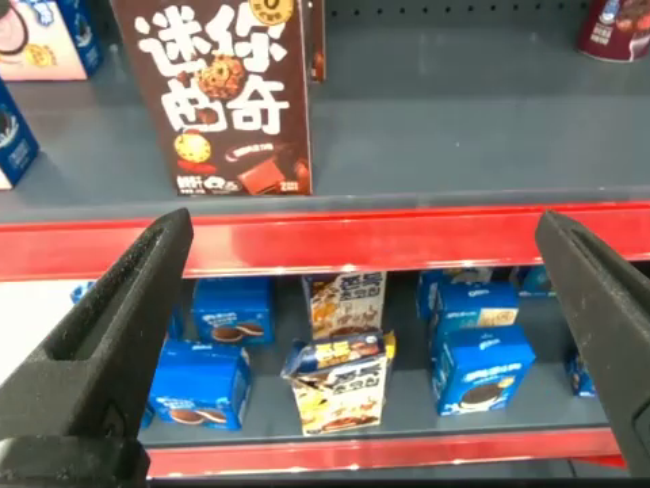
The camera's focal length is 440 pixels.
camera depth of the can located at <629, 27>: 15.2 inches
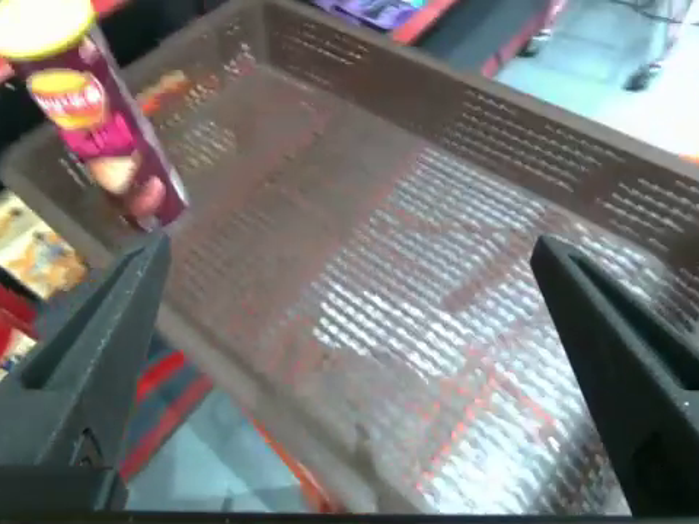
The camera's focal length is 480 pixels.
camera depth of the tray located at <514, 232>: 17.6 inches
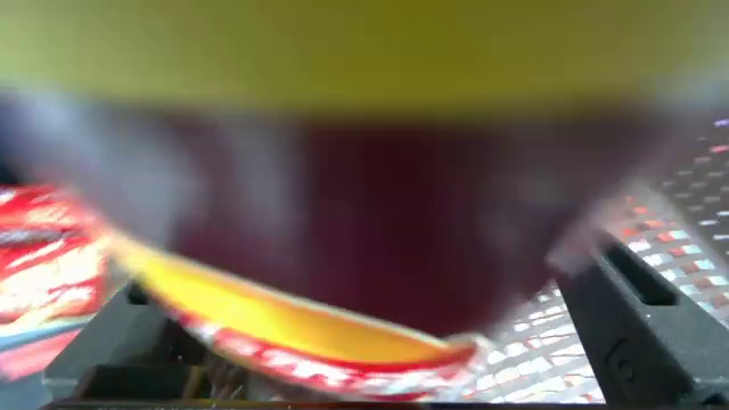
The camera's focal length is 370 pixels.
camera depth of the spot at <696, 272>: 9.3 inches
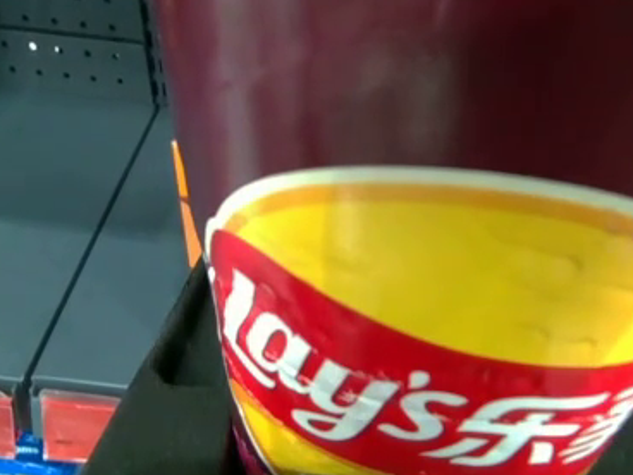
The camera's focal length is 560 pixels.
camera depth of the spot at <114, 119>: 18.2 inches
